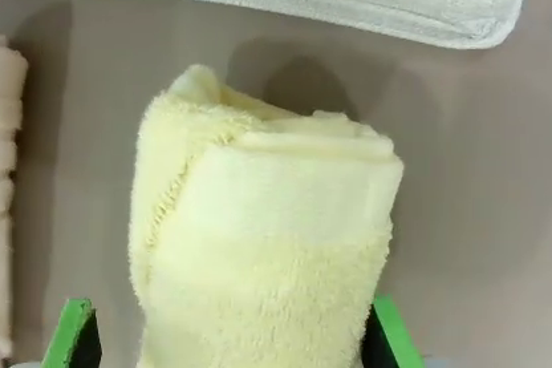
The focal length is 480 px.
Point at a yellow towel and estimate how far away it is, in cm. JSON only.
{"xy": [260, 229], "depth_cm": 11.2}
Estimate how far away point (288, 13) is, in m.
0.171
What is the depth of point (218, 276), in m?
0.115
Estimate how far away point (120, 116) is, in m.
0.200
